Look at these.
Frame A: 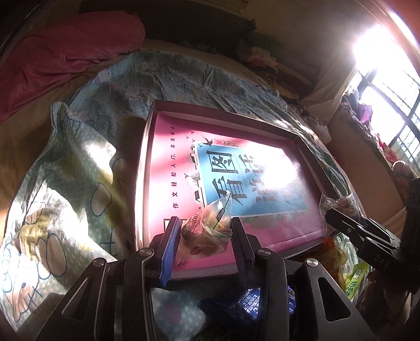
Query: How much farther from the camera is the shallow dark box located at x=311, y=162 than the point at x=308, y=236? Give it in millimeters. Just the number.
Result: 99
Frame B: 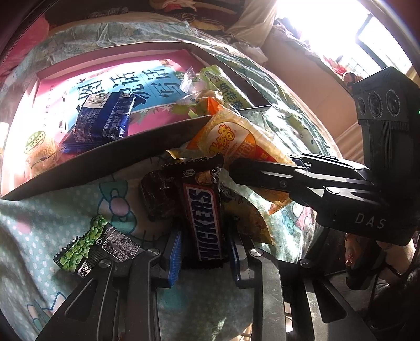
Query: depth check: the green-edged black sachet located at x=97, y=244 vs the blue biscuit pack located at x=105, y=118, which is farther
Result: blue biscuit pack
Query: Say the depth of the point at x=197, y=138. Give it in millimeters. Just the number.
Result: 121
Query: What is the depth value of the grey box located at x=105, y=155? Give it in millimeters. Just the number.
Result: 95
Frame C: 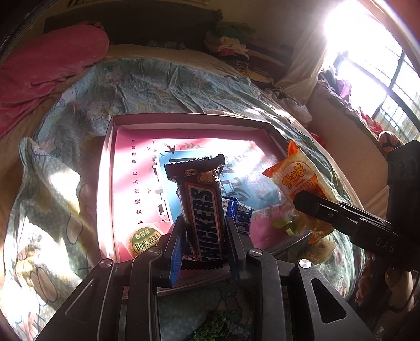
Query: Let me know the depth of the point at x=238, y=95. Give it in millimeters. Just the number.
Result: 517
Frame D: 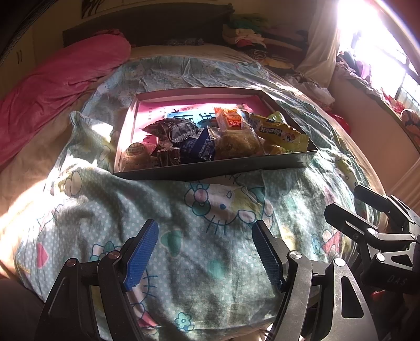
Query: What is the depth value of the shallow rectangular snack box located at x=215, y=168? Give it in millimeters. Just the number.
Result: 195
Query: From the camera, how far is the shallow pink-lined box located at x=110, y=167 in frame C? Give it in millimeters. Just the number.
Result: 168
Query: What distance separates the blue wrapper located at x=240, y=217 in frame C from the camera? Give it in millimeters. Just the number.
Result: 154
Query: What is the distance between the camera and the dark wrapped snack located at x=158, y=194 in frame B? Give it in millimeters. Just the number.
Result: 112
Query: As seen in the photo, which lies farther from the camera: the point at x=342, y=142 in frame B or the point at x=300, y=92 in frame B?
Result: point at x=300, y=92 in frame B
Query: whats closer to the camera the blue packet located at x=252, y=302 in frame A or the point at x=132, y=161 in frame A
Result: blue packet located at x=252, y=302 in frame A
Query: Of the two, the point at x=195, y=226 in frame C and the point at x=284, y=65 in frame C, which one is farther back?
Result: point at x=284, y=65 in frame C
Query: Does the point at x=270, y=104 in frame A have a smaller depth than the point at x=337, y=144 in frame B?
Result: Yes
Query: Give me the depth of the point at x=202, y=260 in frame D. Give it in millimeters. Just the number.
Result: 153
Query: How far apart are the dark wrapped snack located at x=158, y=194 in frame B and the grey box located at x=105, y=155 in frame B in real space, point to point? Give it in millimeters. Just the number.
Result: 47
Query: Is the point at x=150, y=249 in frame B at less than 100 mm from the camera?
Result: Yes
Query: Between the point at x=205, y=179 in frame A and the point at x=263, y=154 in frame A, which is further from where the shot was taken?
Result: point at x=263, y=154 in frame A
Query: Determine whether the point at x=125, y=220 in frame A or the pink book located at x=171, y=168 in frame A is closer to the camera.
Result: point at x=125, y=220 in frame A
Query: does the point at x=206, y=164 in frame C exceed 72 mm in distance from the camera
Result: Yes
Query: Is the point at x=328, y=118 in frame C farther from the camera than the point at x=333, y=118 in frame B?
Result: Yes
